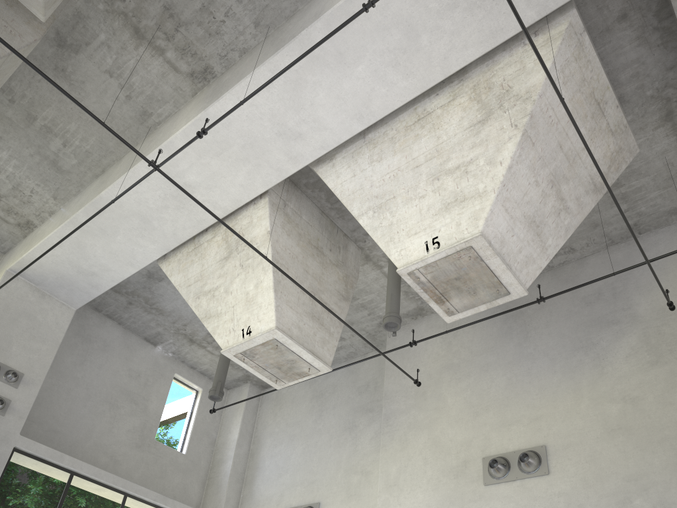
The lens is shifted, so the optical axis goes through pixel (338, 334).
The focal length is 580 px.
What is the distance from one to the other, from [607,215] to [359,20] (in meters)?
5.16

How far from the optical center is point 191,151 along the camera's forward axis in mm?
8030

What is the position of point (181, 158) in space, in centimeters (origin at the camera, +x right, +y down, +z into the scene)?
(-220, -247, 815)

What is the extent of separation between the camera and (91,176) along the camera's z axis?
9570 millimetres

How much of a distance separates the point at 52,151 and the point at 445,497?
833cm

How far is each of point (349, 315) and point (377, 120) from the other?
5.14 m

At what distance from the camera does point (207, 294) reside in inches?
353

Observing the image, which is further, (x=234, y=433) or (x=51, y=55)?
(x=234, y=433)

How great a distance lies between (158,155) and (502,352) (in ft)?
21.0

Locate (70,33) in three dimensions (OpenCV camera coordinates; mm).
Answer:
(-3511, -3945, 7604)

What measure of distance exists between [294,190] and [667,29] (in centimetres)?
532

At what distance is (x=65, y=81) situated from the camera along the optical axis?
26.8ft

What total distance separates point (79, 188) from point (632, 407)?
9.33 m

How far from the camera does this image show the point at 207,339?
13.2 metres

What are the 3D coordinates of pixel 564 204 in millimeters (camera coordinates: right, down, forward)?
(2707, -1562, 6942)

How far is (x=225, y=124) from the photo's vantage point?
7.62 metres

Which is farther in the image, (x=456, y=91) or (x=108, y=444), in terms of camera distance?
(x=108, y=444)

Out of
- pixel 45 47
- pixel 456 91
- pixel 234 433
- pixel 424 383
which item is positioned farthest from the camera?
pixel 234 433

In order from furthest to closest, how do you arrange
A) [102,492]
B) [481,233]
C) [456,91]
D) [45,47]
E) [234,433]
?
[102,492] > [234,433] > [45,47] > [456,91] > [481,233]

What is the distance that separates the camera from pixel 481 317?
10.8 m

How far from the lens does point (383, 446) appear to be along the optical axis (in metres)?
10.7

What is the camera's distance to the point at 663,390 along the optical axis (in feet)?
26.1

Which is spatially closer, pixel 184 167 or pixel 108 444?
pixel 184 167
